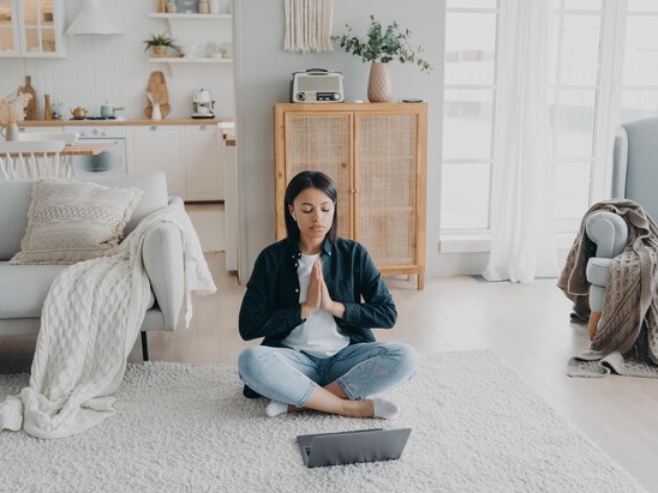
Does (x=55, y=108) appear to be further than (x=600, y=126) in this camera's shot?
Yes

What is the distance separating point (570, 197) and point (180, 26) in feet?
14.7

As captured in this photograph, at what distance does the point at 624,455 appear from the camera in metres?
2.31

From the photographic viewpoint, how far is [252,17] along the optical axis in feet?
14.1

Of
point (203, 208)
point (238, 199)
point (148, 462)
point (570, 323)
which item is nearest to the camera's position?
point (148, 462)

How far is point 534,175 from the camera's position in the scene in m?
4.49

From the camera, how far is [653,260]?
315cm

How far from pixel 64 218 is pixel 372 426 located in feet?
5.24

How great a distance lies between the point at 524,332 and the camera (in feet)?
11.7

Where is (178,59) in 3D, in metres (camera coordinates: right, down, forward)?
(-1.46, -1.82, 7.40)

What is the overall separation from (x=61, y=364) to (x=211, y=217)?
4209 mm

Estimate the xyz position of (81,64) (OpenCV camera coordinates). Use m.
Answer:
(-2.44, -1.80, 7.52)

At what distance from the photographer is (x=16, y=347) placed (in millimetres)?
3386

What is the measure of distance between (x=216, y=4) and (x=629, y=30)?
13.6 ft

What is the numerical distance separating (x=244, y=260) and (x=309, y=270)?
199 cm

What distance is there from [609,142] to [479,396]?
2627 mm

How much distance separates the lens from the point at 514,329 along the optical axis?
3636 mm

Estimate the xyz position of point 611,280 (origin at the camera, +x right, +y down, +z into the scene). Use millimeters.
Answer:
(1195, 142, 3189)

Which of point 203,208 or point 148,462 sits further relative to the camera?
point 203,208

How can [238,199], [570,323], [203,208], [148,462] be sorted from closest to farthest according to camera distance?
[148,462] → [570,323] → [238,199] → [203,208]

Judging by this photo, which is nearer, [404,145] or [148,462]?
[148,462]

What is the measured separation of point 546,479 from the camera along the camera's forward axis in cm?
214

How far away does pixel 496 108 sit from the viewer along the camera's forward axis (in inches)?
180
